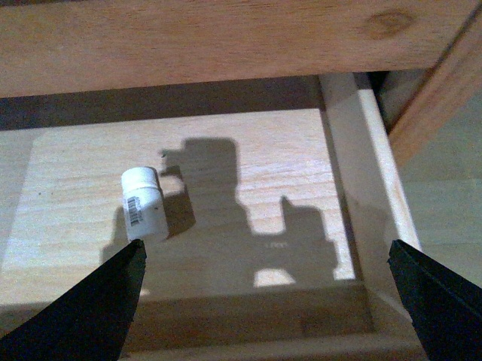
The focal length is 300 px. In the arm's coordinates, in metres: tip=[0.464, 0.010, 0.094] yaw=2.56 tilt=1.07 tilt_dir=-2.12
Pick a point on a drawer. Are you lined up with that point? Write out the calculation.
Drawer: at (287, 208)
Spot straight below the gripper: (261, 311)
Error right in the image ≈ 0.024 m
Error up in the image ≈ 0.079 m
Image right, in the arm's axes = (cos(yaw), sin(yaw)) = (cos(2.56), sin(2.56)) = (-0.836, 0.549)
Image up, in the arm's axes = (-sin(yaw), cos(yaw)) = (-0.549, -0.836)
Move = error right · image right + error up · image up = 0.024 · (-0.836, 0.549) + 0.079 · (-0.549, -0.836) = (-0.063, -0.053) m
Target = tip + move = (0.464, 0.010) + (-0.063, -0.053) = (0.401, -0.043) m
Distance to move = √((-0.063)² + (-0.053)²) = 0.082 m
Lined up (within 0.02 m)? 0.082 ≥ 0.02, so no
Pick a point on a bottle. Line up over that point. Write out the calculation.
Bottle: at (144, 214)
Spot straight below the gripper: (261, 311)
Error right in the image ≈ -0.084 m
Error up in the image ≈ 0.061 m
Image right, in the arm's axes = (cos(yaw), sin(yaw)) = (cos(2.56), sin(2.56)) = (-0.836, 0.549)
Image up, in the arm's axes = (-sin(yaw), cos(yaw)) = (-0.549, -0.836)
Move = error right · image right + error up · image up = -0.084 · (-0.836, 0.549) + 0.061 · (-0.549, -0.836) = (0.037, -0.097) m
Target = tip + move = (0.464, 0.010) + (0.037, -0.097) = (0.501, -0.087) m
Distance to move = √(0.037² + (-0.097)²) = 0.104 m
Lined up to begin with (within 0.02 m)? 0.104 ≥ 0.02, so no
